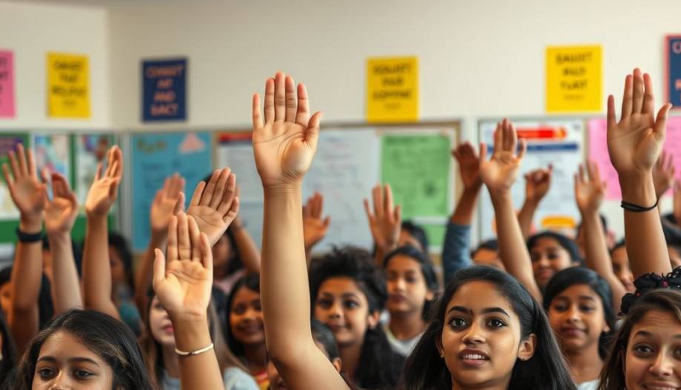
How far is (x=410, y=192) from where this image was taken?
558 centimetres

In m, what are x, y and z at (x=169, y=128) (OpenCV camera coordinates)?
(-0.95, -0.37, 6.06)

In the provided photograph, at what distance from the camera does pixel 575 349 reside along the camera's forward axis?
3.15m

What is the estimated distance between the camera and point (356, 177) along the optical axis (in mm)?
5676

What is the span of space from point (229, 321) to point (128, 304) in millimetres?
914

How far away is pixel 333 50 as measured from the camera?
5642 millimetres

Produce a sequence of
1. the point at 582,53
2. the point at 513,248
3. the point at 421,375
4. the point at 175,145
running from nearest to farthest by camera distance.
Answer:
the point at 421,375, the point at 513,248, the point at 582,53, the point at 175,145

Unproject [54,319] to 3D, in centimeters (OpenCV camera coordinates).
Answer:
(-65, 28, 249)

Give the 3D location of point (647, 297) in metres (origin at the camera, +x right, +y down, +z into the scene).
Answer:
(0.60, 0.20, 2.13)

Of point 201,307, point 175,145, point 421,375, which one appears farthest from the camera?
point 175,145

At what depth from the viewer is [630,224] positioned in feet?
7.86

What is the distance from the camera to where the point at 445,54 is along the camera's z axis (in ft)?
17.8

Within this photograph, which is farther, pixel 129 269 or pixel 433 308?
pixel 129 269

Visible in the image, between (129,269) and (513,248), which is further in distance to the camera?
(129,269)

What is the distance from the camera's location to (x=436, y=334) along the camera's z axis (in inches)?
92.6

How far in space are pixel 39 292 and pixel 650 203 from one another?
1902mm

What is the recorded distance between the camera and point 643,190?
237 cm

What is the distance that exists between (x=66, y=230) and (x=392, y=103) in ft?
8.53

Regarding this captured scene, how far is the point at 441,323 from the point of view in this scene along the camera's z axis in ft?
7.72

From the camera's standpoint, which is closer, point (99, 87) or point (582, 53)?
point (582, 53)

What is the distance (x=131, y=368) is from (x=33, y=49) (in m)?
3.69

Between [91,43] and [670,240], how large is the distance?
3.49 metres

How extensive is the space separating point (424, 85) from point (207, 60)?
4.13ft
